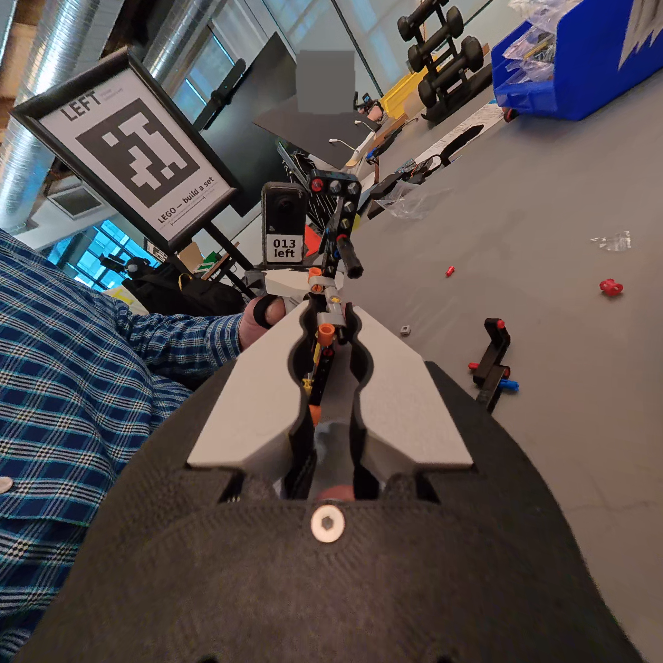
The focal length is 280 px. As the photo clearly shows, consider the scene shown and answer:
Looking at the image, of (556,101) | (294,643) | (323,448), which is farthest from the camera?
(556,101)

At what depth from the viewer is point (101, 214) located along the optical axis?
483.9 cm

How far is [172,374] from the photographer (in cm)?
34.9

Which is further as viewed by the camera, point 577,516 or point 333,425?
point 333,425

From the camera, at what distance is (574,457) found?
12.5 cm

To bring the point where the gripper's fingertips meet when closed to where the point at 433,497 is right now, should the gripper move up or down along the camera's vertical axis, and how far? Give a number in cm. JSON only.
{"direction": "down", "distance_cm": 5.0}

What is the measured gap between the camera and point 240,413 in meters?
0.075

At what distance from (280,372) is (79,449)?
0.196 m

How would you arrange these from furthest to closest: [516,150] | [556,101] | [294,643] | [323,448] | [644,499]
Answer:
[516,150], [556,101], [323,448], [644,499], [294,643]

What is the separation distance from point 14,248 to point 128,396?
18.2 centimetres

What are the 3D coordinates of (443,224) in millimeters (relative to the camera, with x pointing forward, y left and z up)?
(363, -146, 139)

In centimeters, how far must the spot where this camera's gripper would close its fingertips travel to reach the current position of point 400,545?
11.8

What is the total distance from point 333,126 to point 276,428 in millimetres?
1077

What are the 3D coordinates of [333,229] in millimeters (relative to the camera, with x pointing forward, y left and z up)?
(140, -1, 51)

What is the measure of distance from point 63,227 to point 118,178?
543.0cm

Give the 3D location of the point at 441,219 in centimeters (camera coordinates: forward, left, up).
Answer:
(37.9, -14.9, 15.3)

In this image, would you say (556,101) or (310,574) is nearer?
(310,574)

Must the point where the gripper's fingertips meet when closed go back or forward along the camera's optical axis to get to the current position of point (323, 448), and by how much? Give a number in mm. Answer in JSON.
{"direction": "forward", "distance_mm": 75}

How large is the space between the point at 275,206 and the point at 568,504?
0.983 feet

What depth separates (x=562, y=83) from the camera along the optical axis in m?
0.296

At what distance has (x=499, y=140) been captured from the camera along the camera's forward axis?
0.440m

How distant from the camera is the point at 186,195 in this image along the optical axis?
623 millimetres

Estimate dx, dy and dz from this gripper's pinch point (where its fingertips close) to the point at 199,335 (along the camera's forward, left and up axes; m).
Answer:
(0.199, 0.168, -0.019)

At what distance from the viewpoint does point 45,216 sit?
415.5cm

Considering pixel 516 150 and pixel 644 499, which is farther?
pixel 516 150

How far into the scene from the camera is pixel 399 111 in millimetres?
1471

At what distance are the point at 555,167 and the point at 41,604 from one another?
527 millimetres
